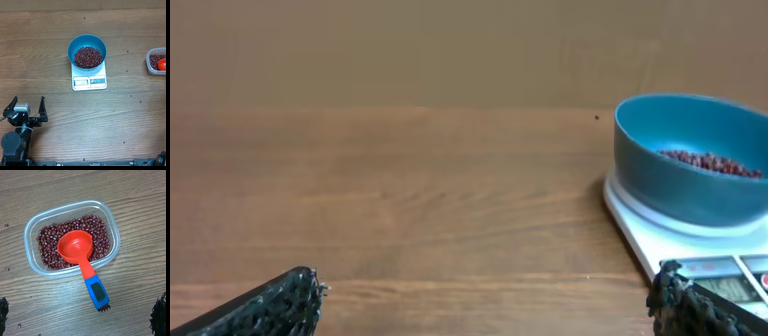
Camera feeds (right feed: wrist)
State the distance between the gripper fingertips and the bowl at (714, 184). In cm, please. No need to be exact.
24 centimeters

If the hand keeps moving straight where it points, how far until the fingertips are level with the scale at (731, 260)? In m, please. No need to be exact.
0.16 meters

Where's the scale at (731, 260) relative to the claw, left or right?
right

